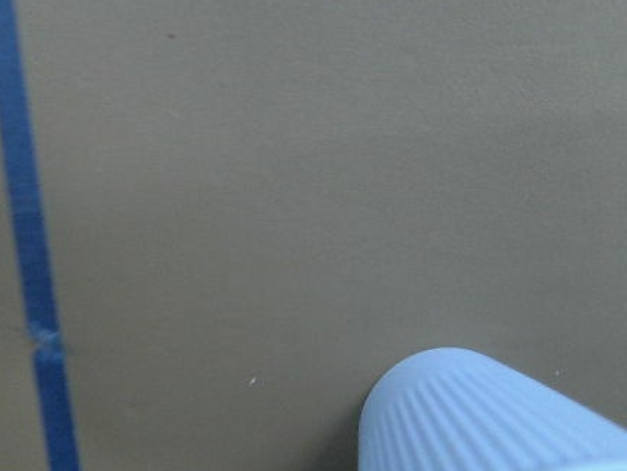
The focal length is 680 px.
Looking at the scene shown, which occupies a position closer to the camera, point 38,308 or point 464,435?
point 464,435

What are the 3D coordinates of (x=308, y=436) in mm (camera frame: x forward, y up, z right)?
(219, -65, -2)

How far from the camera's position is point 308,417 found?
219 millimetres

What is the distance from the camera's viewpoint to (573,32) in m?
0.211

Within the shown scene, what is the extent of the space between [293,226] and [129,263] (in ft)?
0.171

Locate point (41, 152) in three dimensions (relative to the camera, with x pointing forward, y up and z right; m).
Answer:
(0.203, 0.025, -0.082)

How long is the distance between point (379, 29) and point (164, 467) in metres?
0.153

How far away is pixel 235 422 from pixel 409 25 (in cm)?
13.5

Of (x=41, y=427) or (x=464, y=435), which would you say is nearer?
(x=464, y=435)

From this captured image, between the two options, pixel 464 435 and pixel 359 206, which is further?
pixel 359 206

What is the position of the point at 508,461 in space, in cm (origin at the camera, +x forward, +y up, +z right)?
(14.6, -4.9, 4.2)

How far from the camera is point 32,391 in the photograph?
211 mm

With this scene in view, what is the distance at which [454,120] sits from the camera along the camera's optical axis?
21.2 cm

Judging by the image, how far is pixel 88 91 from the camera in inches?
7.96

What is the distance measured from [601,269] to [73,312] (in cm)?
16.8

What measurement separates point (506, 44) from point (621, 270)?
0.082 metres

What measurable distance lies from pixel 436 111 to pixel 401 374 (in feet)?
0.266

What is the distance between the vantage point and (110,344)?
211 mm

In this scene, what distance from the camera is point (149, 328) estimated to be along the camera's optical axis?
212mm

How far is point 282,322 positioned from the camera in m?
0.215

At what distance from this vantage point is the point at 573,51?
0.212 metres
